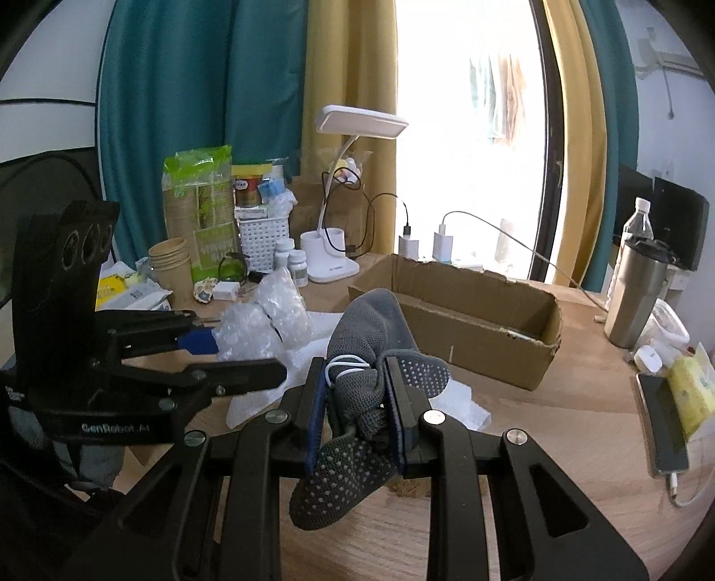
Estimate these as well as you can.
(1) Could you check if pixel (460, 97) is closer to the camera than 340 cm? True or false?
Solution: true
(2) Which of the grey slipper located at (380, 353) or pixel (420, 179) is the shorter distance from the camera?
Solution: grey slipper located at (380, 353)
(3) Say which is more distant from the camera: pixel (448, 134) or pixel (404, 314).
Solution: pixel (448, 134)
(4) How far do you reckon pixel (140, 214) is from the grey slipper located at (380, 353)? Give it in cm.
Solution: 72.2
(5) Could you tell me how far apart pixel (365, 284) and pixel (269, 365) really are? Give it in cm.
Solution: 25.8
